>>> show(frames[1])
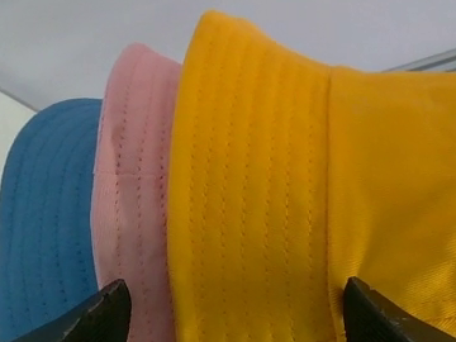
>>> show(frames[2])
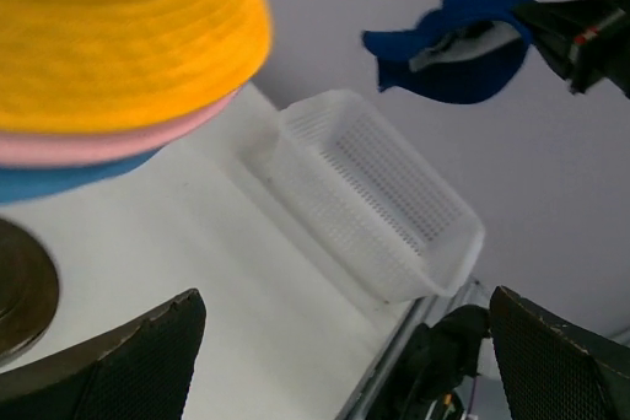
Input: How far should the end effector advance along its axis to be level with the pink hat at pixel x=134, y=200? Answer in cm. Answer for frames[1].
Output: About 2 cm.
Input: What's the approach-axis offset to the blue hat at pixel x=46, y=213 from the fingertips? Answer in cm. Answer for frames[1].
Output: About 4 cm.
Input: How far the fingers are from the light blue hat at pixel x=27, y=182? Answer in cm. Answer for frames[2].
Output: About 13 cm.
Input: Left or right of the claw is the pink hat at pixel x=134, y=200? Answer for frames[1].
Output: Left.
